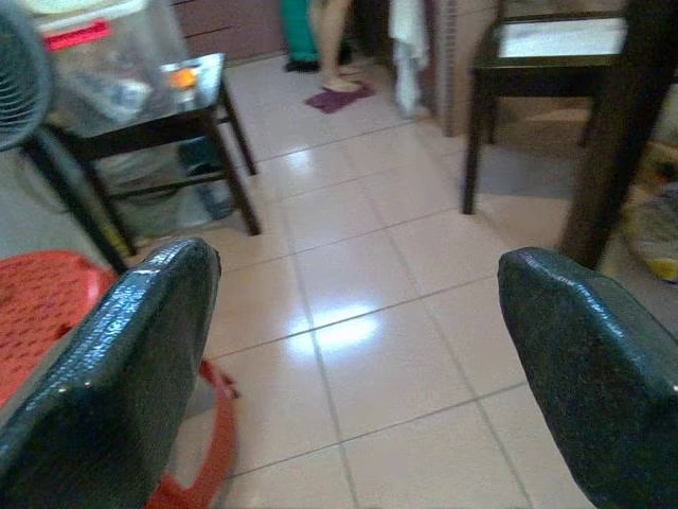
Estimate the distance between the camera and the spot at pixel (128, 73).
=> 0.924 meters
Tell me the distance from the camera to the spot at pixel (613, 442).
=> 0.063 meters
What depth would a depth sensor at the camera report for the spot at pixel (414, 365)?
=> 0.896 meters
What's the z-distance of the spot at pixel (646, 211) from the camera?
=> 0.954 meters
